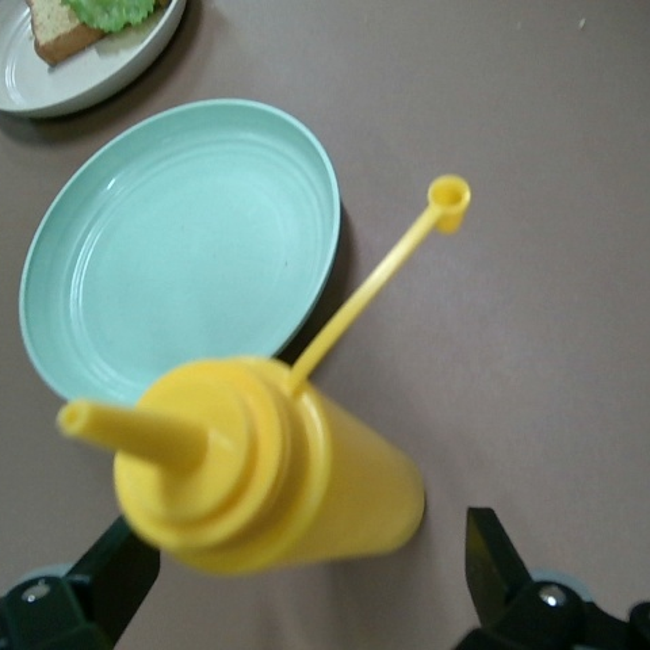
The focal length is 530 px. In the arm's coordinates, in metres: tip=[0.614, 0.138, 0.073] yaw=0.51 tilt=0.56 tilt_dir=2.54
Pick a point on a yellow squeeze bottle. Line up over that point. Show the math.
Yellow squeeze bottle: at (244, 473)
Where the gripper would land: (317, 518)
Error right in the image ≈ 0.011 m (as if seen from straight overhead; perspective puts the point's pixel left of the landing spot)
Error up in the image ≈ 0.005 m
Image right, in the arm's axes = (cos(yaw), sin(yaw)) = (cos(0.51), sin(0.51)) = (0.873, 0.488)
Image up, in the arm's axes = (-sin(yaw), cos(yaw)) = (-0.488, 0.873)
Move = error right × image right + error up × image up = 0.011 × (0.873, 0.488) + 0.005 × (-0.488, 0.873) = (0.007, 0.010) m
Target = tip + move = (0.614, 0.138) + (0.007, 0.010) = (0.621, 0.148) m
Distance to move = √(0.007² + 0.010²) = 0.012 m
Lined up before the move (within 0.02 m)? 0.012 < 0.02, so yes
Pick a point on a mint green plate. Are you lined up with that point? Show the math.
Mint green plate: at (183, 249)
Where the gripper would land: (317, 518)
Error right in the image ≈ -0.111 m
Error up in the image ≈ 0.156 m
Image right, in the arm's axes = (cos(yaw), sin(yaw)) = (cos(0.51), sin(0.51)) = (0.873, 0.488)
Image up, in the arm's axes = (-sin(yaw), cos(yaw)) = (-0.488, 0.873)
Move = error right × image right + error up × image up = -0.111 × (0.873, 0.488) + 0.156 × (-0.488, 0.873) = (-0.173, 0.082) m
Target = tip + move = (0.614, 0.138) + (-0.173, 0.082) = (0.441, 0.220) m
Distance to move = √((-0.173)² + 0.082²) = 0.191 m
Lined up (within 0.02 m)? 0.191 ≥ 0.02, so no
